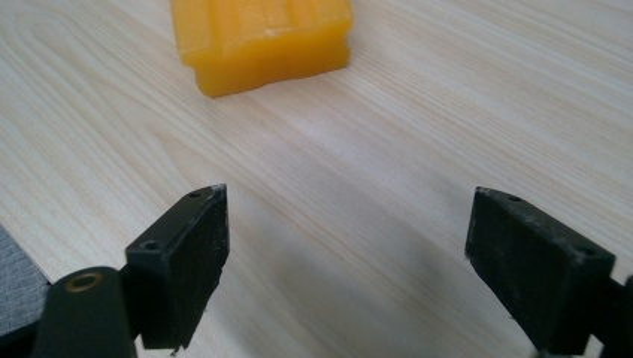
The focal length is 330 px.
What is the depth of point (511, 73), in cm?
15.0
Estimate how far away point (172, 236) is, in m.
0.065
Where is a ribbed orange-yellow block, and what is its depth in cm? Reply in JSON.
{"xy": [254, 42], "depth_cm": 12.7}
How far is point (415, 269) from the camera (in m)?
0.122
